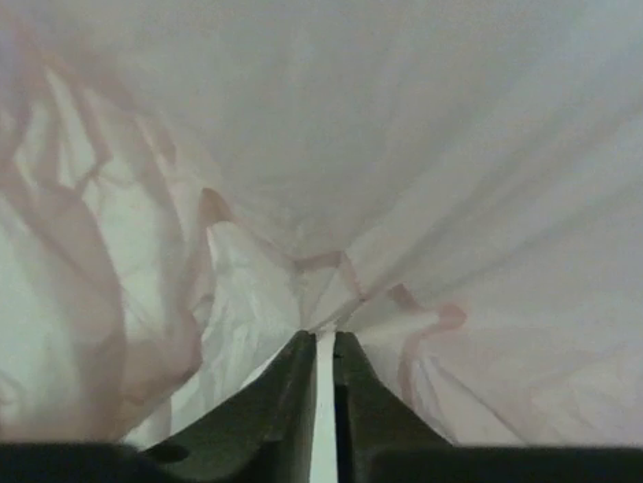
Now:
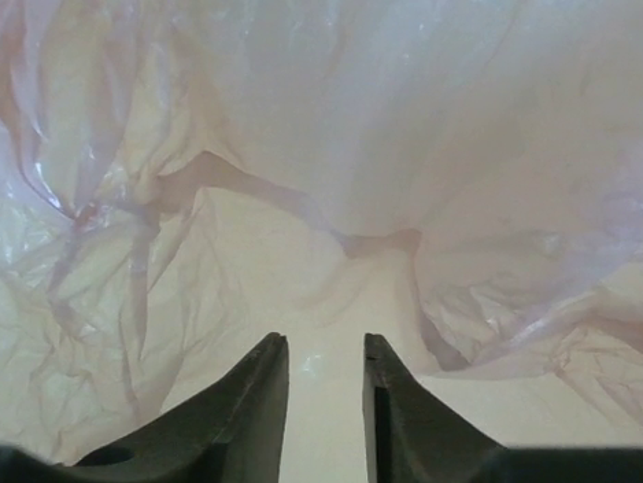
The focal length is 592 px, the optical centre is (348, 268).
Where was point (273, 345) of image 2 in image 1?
on the gripper
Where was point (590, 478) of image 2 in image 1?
on the gripper
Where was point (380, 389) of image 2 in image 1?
on the gripper
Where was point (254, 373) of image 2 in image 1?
on the gripper
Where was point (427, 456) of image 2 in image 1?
on the gripper
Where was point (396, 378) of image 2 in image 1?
on the gripper
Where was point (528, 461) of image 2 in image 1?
on the gripper
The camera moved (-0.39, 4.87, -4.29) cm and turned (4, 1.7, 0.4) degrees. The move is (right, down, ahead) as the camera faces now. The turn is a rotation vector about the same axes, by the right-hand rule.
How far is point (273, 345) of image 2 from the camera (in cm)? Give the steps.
Same point in image 1: it moves with the camera, so can't triangulate
Depth ≈ 13.0 cm
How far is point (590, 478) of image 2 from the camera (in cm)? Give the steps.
Same point in image 1: it moves with the camera, so can't triangulate
Depth ≈ 3.3 cm
